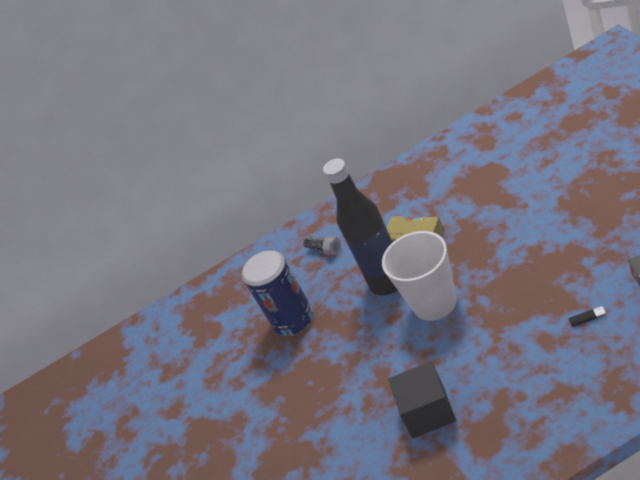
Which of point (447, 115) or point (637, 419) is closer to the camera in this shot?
point (637, 419)

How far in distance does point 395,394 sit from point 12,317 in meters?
0.84

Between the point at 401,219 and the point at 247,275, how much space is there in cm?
26.2

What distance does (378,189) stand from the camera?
164.3cm

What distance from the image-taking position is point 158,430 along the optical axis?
1447 mm

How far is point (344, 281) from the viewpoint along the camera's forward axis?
1.52m

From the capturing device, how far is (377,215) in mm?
1391

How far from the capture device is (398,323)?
1.42m

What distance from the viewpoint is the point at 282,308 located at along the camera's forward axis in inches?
56.62

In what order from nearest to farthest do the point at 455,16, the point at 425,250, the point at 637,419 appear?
1. the point at 637,419
2. the point at 425,250
3. the point at 455,16

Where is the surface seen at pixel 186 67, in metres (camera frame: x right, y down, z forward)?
(-0.222, -0.286, 1.673)

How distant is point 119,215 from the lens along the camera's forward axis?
177.4 centimetres

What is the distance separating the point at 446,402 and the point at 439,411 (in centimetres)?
1.7

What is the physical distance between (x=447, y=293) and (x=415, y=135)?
2.040 ft

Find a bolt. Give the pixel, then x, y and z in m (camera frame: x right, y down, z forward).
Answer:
(323, 244), at (0.005, 0.007, 1.555)

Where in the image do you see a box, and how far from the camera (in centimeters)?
(421, 399), 124.7 centimeters

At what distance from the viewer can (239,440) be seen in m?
1.38

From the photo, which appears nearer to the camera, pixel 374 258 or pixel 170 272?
pixel 374 258

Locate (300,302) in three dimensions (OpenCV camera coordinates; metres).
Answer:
(-0.028, 0.090, 1.454)
